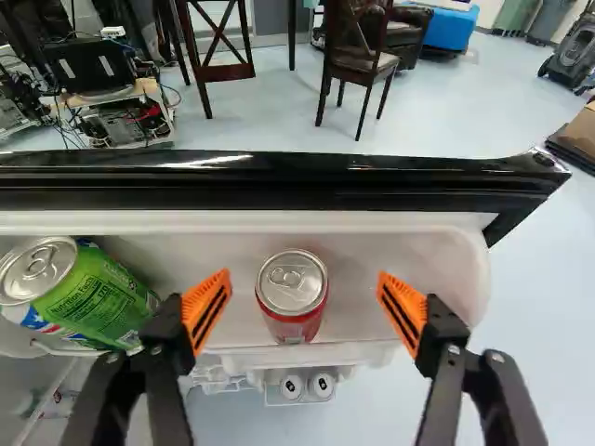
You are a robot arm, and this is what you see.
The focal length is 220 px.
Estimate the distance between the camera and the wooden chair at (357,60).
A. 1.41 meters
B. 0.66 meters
A
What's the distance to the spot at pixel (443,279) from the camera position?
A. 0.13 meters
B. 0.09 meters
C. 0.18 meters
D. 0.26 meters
C
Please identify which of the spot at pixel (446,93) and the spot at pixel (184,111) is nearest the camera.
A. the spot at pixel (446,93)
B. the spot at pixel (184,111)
B
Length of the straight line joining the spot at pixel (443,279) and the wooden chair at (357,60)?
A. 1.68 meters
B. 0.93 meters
A
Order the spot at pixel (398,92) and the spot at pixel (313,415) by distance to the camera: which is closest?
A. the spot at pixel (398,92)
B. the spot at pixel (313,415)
B
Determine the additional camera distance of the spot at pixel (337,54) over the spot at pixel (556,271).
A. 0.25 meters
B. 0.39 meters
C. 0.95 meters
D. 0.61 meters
B
